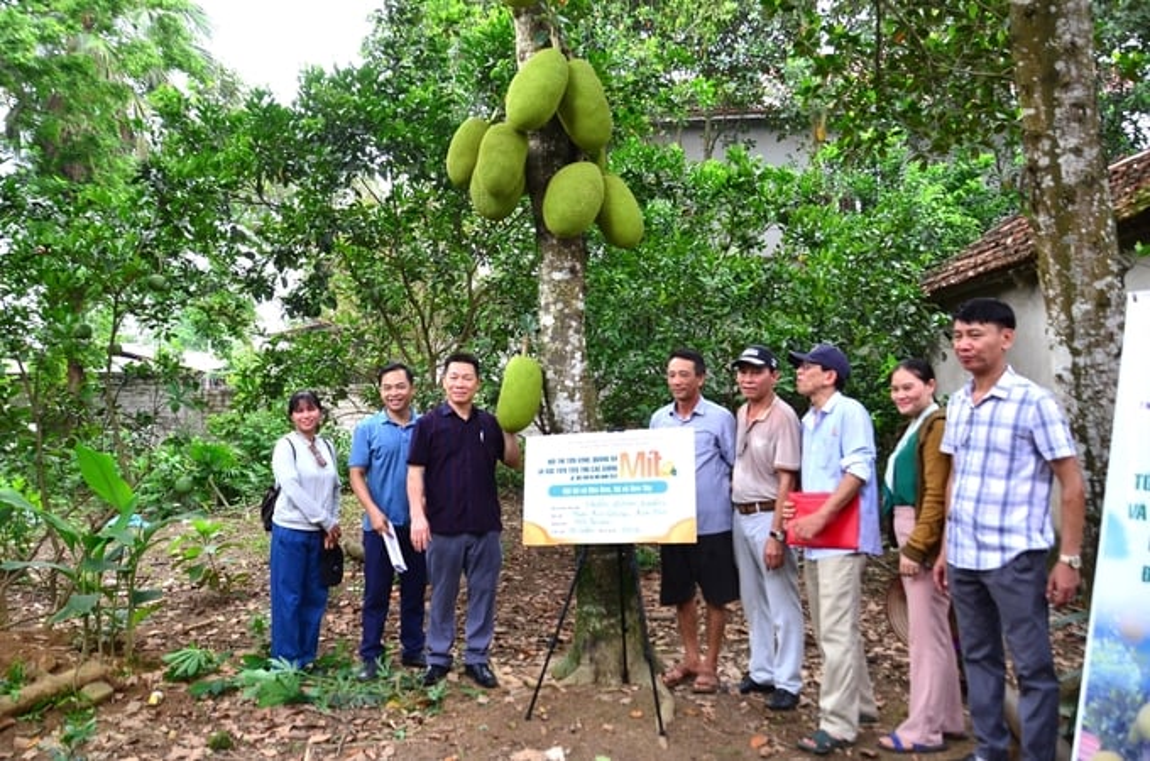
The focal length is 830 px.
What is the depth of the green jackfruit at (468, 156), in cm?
402.7
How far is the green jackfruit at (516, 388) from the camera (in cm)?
388.1
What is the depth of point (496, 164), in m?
3.723
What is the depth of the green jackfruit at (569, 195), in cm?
377.7
